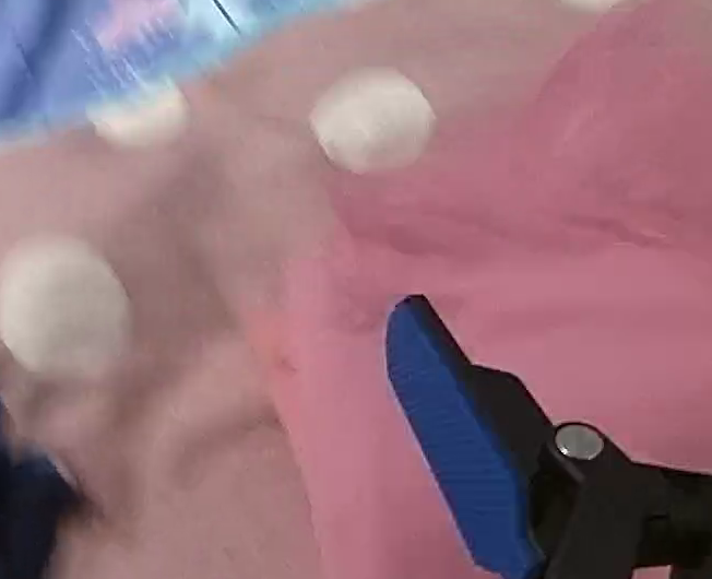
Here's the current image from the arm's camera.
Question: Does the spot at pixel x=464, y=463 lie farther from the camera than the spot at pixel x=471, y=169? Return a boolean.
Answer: False

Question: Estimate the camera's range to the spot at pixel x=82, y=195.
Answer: 34.7 cm

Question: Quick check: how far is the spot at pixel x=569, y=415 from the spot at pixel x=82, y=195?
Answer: 27.4 cm

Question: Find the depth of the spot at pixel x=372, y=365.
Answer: 26.7 cm

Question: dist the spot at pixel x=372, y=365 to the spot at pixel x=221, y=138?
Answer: 18.1 cm

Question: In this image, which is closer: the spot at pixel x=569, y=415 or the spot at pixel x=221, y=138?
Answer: The spot at pixel x=569, y=415

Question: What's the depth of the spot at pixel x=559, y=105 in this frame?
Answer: 35.0 cm

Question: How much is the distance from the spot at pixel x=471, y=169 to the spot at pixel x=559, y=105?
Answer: 6.7 cm

